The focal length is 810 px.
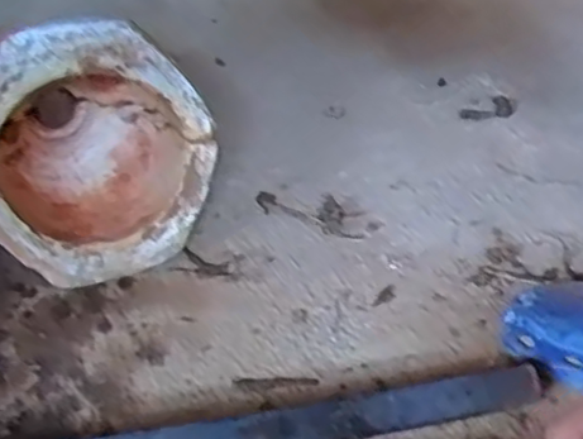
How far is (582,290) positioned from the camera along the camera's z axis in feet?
2.166

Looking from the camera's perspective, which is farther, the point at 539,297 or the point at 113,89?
the point at 113,89

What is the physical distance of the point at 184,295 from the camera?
2.291ft

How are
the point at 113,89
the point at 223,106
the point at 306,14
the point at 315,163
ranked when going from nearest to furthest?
the point at 113,89
the point at 315,163
the point at 223,106
the point at 306,14

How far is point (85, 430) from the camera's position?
58.0 centimetres

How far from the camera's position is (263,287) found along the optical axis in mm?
703

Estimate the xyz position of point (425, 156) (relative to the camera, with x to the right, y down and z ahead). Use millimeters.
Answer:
(157, -74, 939)

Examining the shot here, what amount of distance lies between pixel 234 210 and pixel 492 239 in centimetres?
26.0

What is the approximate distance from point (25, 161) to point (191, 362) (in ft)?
0.918

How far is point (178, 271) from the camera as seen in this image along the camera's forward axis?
72.2 centimetres

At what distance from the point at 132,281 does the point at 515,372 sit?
33.3cm

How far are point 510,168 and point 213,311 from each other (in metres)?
0.406

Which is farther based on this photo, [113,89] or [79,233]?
[113,89]

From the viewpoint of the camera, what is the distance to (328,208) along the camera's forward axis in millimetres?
799

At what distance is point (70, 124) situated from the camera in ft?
2.726

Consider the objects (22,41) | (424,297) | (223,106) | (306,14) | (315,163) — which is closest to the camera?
(22,41)

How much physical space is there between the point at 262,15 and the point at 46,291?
78.0 cm

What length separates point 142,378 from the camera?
608 millimetres

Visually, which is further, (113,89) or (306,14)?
(306,14)

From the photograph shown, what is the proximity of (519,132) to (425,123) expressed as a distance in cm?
12.1

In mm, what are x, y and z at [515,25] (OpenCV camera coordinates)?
(377, -326, 1350)

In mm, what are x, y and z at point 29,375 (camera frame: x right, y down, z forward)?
(-195, 116, 611)

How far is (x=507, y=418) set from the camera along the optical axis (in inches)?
22.86
